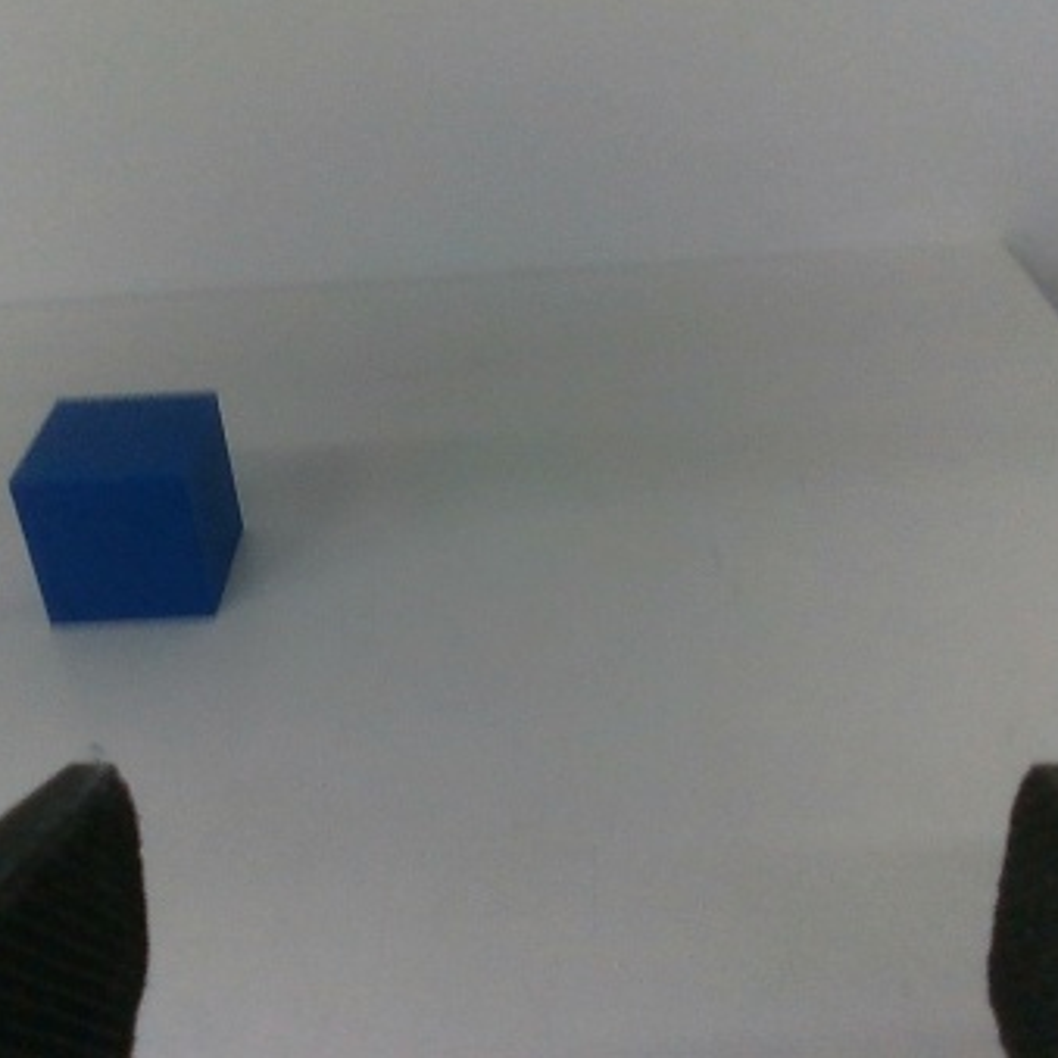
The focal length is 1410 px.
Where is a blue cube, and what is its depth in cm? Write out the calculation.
Pixel: (129, 510)
Opposite edges: (120, 397), (132, 618)
Size in pixels = √((132 - 120)² + (618 - 397)²) = 221 px
Physical size ≈ 6.9 cm
Depth = focal length · physical size / size in pixels = 1410 · 6.9 / 221 = 44.0 cm
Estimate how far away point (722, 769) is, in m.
0.36
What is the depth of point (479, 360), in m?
0.57
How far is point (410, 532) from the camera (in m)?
0.46
